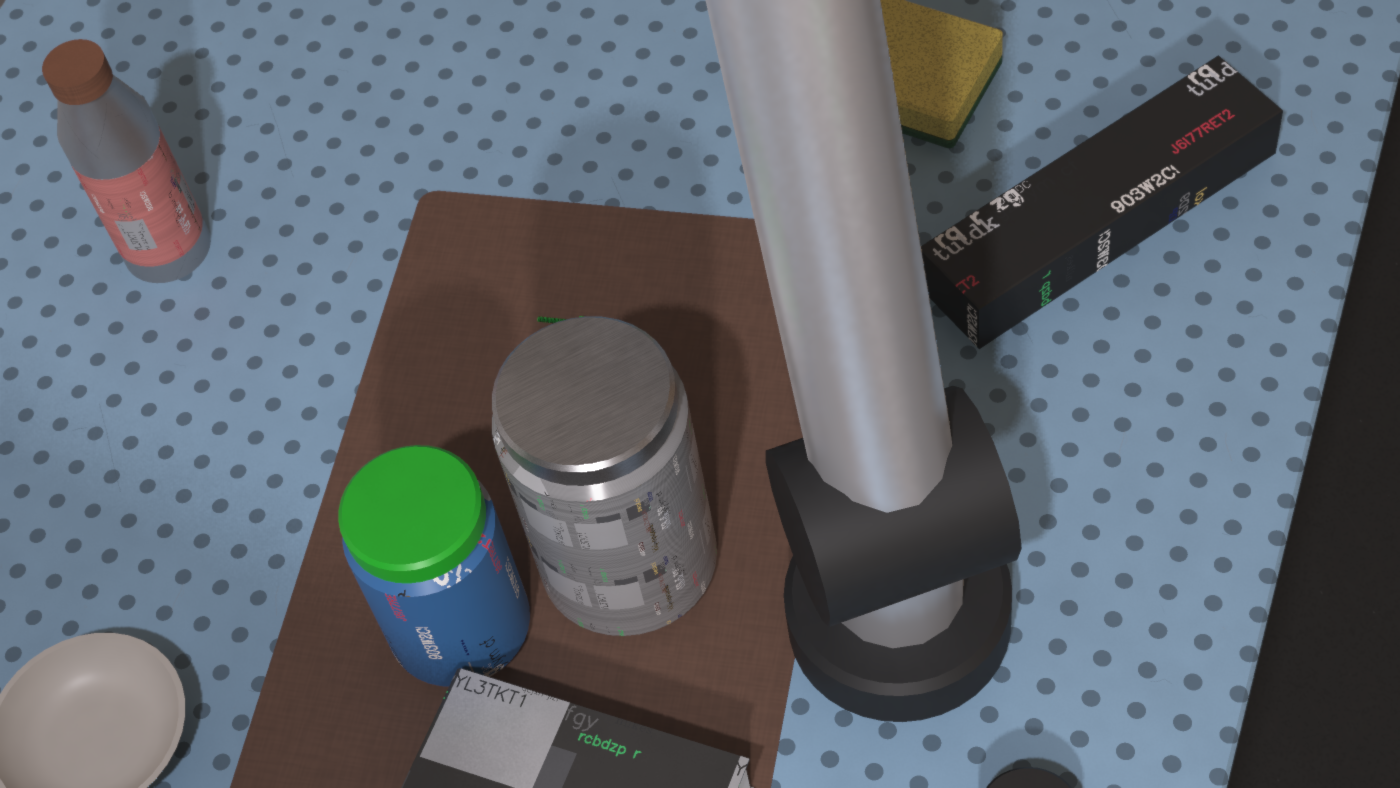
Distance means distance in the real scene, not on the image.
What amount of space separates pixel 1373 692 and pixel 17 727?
1.084 meters

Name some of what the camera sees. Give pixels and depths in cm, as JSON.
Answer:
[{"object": "box", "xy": [1099, 200], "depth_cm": 108.6}, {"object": "jar", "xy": [605, 474], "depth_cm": 90.6}]

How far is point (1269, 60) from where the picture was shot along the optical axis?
45.98 inches

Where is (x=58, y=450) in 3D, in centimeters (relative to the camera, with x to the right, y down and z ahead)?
(-32.1, 2.8, 111.5)

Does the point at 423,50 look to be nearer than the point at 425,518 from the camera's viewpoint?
No

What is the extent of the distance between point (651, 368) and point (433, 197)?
0.296 m

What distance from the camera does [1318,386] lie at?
1058 mm

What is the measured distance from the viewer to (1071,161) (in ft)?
3.612

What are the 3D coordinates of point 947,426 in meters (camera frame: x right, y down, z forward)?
(0.098, 0.013, 0.883)

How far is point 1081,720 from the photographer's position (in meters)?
0.978

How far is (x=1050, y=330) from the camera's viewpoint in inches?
42.95

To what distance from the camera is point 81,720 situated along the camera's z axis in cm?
102.6

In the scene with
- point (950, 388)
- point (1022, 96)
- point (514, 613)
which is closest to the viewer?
point (950, 388)

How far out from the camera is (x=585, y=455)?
2.963 ft

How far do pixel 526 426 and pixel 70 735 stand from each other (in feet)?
0.927

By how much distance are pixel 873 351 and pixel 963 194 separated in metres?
0.330

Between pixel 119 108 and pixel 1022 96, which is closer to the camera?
pixel 119 108

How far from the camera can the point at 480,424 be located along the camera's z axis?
3.595 ft
